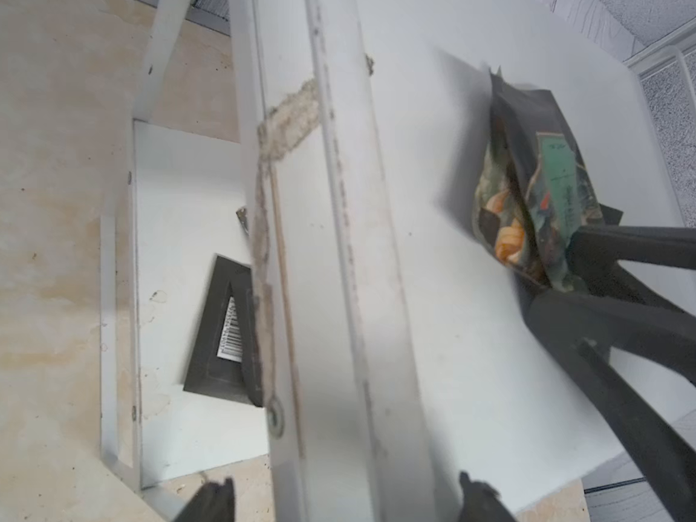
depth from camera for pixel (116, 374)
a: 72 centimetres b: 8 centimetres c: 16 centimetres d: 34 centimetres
d: 34 centimetres

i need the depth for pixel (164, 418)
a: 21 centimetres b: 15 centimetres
a: 21 centimetres

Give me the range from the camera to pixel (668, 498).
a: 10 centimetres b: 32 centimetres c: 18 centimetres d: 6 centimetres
a: 10 centimetres

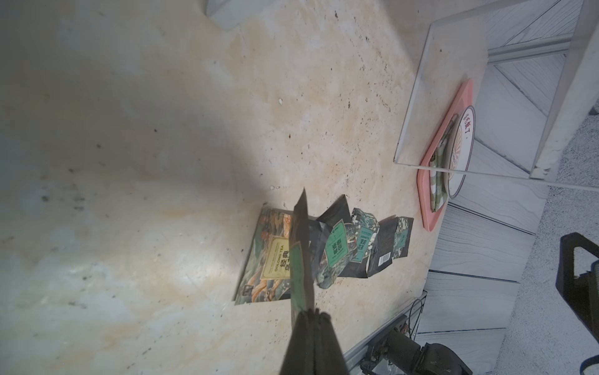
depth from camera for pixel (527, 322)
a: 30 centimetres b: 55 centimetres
b: 55 centimetres

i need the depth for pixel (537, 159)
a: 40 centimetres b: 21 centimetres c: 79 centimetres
b: 21 centimetres

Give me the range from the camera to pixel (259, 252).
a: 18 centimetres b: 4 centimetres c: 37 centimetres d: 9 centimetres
a: 18 centimetres

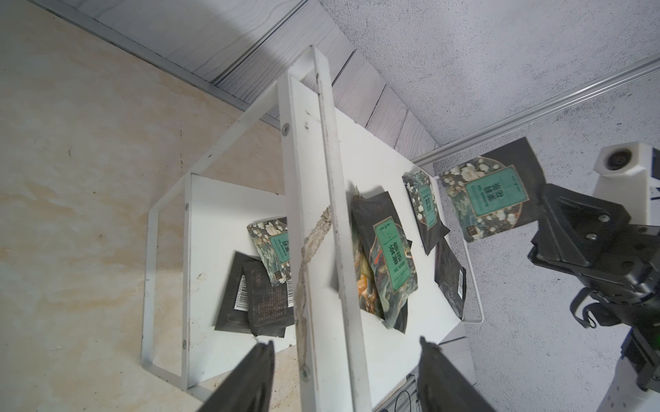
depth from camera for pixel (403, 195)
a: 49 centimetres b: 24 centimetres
b: 24 centimetres

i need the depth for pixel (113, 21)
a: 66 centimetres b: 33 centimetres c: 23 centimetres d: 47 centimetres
b: 33 centimetres

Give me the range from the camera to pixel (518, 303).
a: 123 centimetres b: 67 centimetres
b: 67 centimetres

